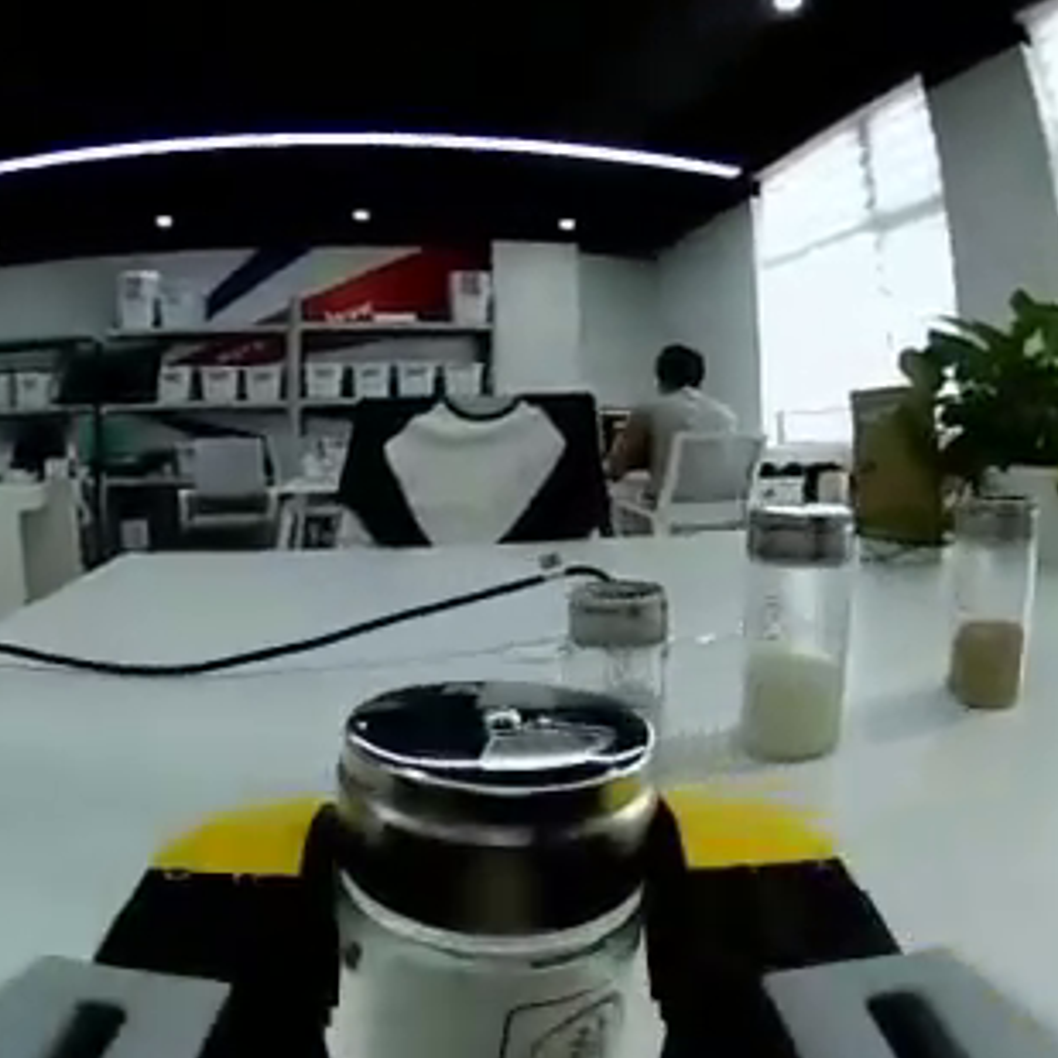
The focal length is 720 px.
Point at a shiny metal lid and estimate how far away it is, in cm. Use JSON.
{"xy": [607, 611], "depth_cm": 30.0}
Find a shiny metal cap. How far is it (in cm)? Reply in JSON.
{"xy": [494, 799], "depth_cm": 8.3}
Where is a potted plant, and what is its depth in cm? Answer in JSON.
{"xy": [1028, 405], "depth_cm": 74.2}
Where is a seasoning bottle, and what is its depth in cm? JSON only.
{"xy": [799, 542], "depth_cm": 31.1}
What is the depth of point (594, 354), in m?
5.315
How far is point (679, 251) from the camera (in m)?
5.185
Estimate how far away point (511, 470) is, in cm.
125.2
